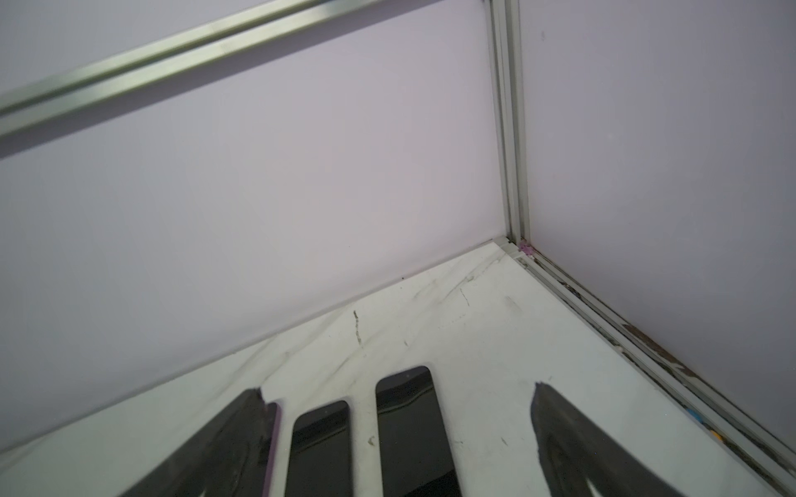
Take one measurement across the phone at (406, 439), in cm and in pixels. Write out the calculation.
Actual size ≈ 7.1 cm
Edge pixels: (379, 446), (445, 430)
Size in the image = √((445 − 379)² + (446 − 430)²) = 68 px
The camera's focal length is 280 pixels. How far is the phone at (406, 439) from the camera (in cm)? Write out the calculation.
Depth = focal length × actual size / size in the image = 280 × 7.1 / 68 = 29.2 cm
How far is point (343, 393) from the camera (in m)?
0.363
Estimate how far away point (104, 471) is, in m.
0.374
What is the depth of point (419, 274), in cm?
50.0
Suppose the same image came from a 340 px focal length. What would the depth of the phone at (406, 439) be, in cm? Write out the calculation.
Depth = focal length × actual size / size in the image = 340 × 7.1 / 68 = 35.5 cm
